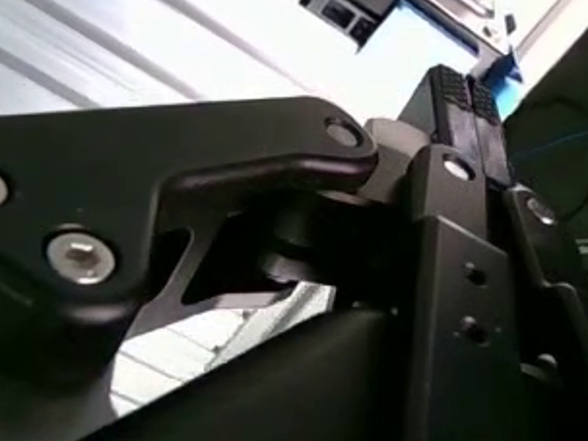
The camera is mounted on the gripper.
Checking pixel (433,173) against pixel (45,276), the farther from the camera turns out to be pixel (433,173).
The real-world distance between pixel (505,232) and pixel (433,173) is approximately 1.6 centimetres.
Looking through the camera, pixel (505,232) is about 11.9 centimetres away.
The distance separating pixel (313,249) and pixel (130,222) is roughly 3.6 centimetres.
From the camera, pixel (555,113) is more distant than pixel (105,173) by 117.8 centimetres.
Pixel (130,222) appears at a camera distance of 8.3 centimetres.
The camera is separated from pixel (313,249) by 11.3 centimetres.
